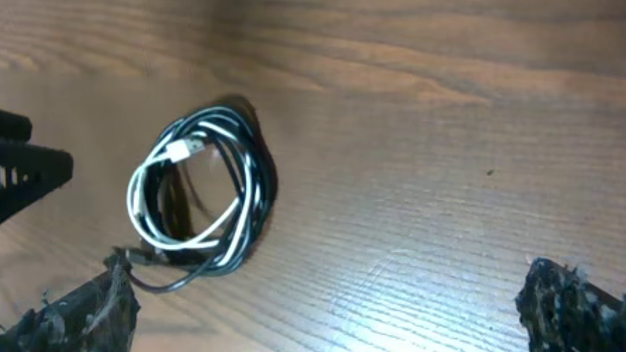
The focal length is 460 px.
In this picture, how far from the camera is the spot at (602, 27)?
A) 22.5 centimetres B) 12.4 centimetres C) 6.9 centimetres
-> A) 22.5 centimetres
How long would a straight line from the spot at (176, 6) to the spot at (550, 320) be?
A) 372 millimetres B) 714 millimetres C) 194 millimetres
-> A) 372 millimetres
